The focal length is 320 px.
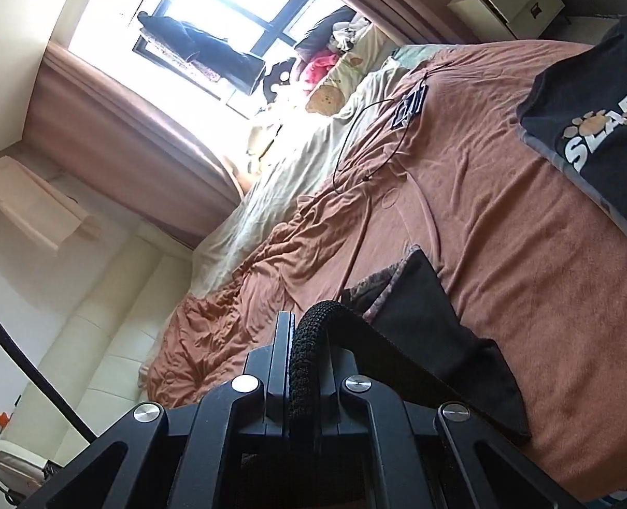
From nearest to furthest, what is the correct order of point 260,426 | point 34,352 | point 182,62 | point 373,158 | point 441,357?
point 260,426 → point 441,357 → point 373,158 → point 34,352 → point 182,62

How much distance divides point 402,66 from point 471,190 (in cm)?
86.8

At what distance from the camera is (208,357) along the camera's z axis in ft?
3.680

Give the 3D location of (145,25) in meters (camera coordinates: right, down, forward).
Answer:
(-1.120, -1.545, 1.548)

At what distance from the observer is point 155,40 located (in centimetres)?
161.7

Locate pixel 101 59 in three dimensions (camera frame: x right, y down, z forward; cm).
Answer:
(-140.5, -128.9, 150.9)

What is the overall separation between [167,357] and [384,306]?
1076mm

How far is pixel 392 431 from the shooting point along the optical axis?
67 mm

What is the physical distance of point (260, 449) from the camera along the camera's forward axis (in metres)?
0.072

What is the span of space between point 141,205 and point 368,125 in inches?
64.26

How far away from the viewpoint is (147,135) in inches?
64.41

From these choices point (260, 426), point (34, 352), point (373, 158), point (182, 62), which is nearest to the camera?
point (260, 426)

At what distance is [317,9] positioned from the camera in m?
1.987

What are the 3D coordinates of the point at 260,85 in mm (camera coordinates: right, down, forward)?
(-382, -1243, 2124)

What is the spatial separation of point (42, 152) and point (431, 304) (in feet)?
8.681

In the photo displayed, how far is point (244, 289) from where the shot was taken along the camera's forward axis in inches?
47.46

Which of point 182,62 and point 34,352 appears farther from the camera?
point 182,62

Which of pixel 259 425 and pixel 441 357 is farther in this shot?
pixel 441 357

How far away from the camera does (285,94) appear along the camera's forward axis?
1963 mm

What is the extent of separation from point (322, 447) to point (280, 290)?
85.6cm

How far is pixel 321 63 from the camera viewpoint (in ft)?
5.251

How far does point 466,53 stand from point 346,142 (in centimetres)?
56.8
